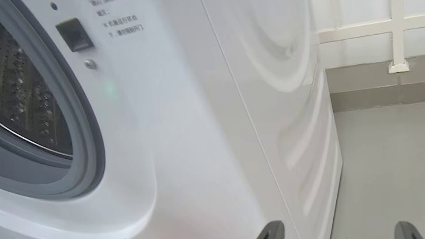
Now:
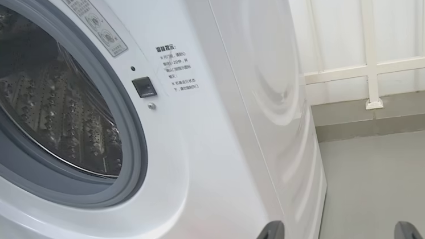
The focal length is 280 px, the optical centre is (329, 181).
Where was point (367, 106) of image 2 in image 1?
[390, 69]
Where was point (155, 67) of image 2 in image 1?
out of view
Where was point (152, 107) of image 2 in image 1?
[92, 66]
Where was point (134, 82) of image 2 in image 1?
[60, 27]
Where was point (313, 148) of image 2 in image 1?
[326, 119]
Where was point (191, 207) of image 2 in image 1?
[165, 204]
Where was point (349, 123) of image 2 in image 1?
[368, 89]
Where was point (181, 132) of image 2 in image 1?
[134, 104]
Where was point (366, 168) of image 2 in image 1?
[387, 143]
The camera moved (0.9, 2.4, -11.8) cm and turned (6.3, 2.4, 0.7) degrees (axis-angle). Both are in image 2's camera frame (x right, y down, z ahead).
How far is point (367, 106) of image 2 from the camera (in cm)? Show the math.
In image 1: (390, 69)
Lens distortion: small
Corrected for the turn = (390, 69) rotated by (-6.3, -2.4, -0.7) degrees = (375, 103)
Shift in x = 375 - 367 = 8 px, too small to triangulate
Depth by eye: about 117.6 cm
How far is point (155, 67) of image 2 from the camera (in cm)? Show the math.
In image 1: out of view, so can't triangulate
Depth by eye: about 30.6 cm
